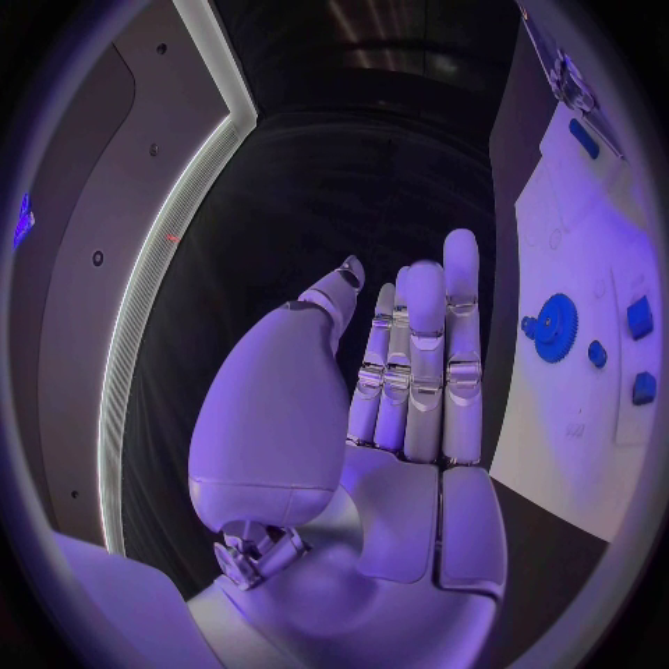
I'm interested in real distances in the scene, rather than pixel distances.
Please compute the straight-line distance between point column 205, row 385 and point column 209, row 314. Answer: 10.5 inches
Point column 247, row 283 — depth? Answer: 29.5 inches
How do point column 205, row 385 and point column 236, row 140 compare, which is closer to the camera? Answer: Point column 205, row 385
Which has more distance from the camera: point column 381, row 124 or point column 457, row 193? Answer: Point column 381, row 124
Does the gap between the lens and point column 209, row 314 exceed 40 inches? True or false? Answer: False
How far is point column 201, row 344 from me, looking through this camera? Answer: 29.7 inches
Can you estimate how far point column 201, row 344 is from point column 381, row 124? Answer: 51.6 inches
